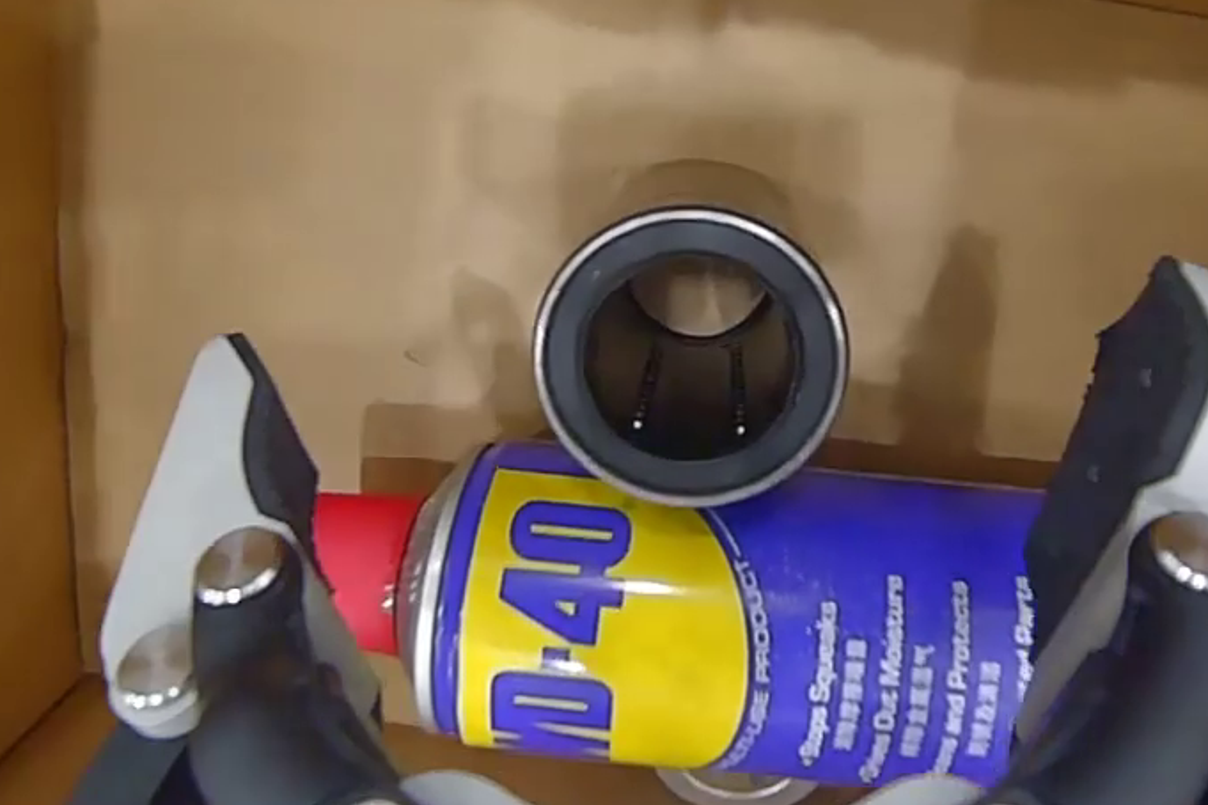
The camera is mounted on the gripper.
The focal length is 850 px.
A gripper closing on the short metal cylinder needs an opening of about five centimetres.
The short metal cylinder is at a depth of eighteen centimetres.
